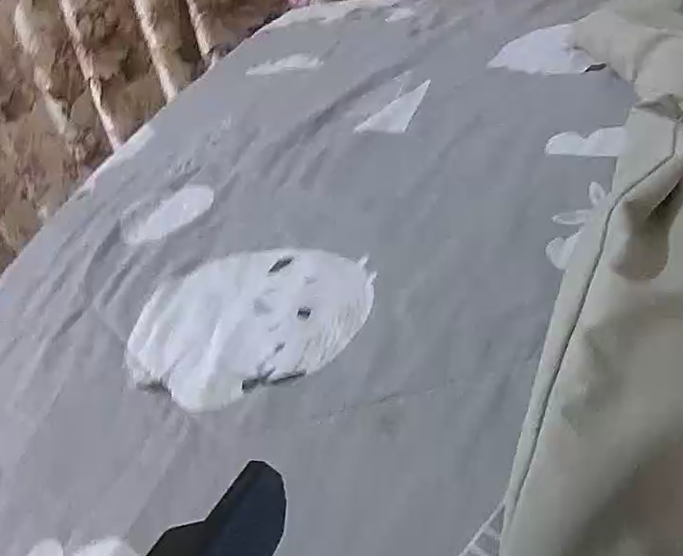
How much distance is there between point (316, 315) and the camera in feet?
0.791

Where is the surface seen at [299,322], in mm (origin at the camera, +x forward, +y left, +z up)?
(241, 17, -18)

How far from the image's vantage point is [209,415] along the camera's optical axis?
0.216 meters

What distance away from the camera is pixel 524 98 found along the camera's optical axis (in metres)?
0.345

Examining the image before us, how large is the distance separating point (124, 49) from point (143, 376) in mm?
740

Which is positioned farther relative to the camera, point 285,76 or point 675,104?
point 285,76

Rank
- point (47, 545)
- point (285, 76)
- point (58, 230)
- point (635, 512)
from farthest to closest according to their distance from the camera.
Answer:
point (285, 76) → point (58, 230) → point (47, 545) → point (635, 512)

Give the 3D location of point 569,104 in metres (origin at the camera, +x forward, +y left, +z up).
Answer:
(0.328, -0.133, 0.108)

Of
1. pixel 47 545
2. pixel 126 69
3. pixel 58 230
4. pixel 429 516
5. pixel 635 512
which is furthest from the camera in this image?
pixel 126 69

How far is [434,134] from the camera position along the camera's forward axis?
0.332 meters

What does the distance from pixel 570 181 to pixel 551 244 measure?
0.050 metres

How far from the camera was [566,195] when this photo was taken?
0.258 m

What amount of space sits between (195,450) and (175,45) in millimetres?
706

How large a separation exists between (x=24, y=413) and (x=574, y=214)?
27.2 centimetres

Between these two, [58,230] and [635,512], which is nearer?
[635,512]

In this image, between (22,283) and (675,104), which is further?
(22,283)

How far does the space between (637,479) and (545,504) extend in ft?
0.078

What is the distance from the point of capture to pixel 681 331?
0.136 meters

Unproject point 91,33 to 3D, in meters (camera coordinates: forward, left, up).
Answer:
(0.778, 0.394, 0.358)

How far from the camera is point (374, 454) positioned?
0.183 meters

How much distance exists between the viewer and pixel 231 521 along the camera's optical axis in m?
0.092

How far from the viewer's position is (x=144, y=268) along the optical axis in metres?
0.305

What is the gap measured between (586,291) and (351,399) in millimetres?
91
